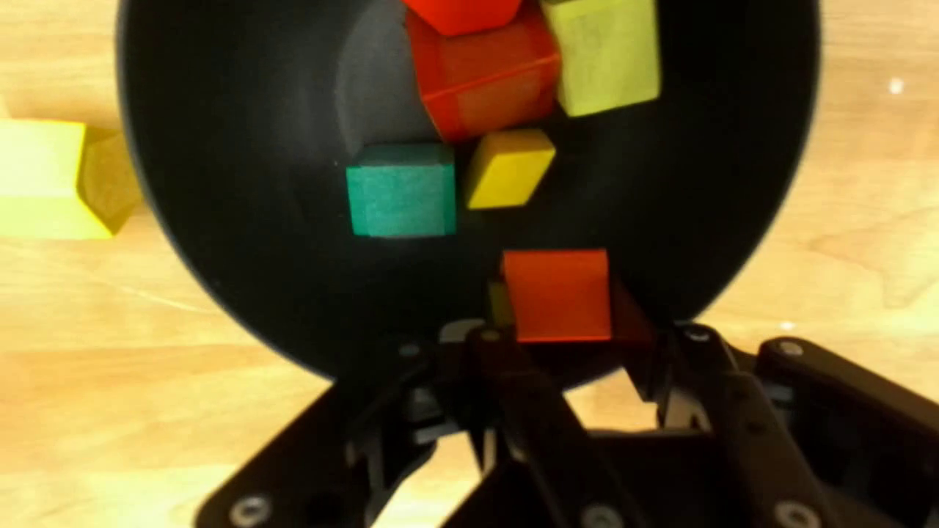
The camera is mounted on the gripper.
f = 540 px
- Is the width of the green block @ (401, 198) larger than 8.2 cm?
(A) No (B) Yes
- A
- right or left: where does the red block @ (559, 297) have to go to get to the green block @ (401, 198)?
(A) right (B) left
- B
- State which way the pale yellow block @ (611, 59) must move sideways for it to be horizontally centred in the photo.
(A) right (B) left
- B
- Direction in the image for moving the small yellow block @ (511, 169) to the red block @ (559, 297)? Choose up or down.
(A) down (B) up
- A
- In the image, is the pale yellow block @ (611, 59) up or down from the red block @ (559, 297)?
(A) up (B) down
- A
